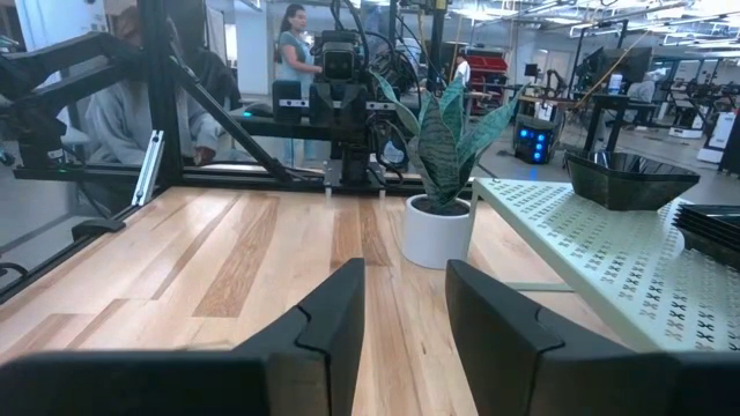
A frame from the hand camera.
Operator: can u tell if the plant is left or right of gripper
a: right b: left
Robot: a
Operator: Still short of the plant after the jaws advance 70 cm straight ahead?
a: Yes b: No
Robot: b
